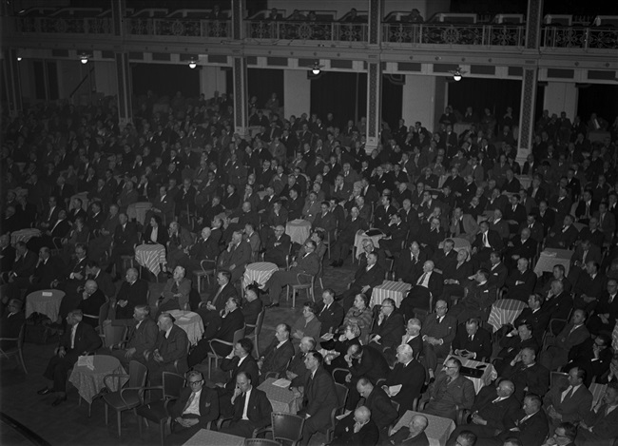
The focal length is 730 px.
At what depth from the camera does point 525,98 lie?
20.4m

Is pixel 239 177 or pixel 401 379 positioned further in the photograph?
pixel 239 177

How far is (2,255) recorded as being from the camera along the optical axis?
14250 millimetres

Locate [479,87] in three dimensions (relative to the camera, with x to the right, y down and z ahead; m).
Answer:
(6.28, -4.97, 26.81)

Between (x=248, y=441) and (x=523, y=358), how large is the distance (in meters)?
3.85

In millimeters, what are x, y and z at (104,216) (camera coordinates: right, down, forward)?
(-4574, -149, 16266)

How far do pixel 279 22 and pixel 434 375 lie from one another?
1671 centimetres

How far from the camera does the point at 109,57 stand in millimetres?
27453

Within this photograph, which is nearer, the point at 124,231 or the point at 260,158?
the point at 124,231

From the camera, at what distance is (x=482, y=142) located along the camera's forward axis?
68.4ft

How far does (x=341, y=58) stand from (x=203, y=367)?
14103 mm

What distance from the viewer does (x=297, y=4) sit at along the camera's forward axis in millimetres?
27609

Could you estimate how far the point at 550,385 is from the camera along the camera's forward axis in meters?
9.37

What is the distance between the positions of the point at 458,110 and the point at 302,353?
19.2 m

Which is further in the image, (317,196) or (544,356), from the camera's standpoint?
(317,196)

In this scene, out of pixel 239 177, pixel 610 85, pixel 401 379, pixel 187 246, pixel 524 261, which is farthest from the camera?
pixel 610 85

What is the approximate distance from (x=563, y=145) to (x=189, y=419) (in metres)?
16.0

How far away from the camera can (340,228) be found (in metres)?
15.8

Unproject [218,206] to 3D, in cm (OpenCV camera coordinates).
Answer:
(-206, -37, 1652)

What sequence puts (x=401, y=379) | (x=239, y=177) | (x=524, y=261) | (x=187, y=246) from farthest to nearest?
(x=239, y=177) > (x=187, y=246) > (x=524, y=261) > (x=401, y=379)

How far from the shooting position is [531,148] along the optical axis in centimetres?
2059

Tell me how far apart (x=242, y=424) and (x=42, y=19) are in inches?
996

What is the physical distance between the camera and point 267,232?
49.8ft
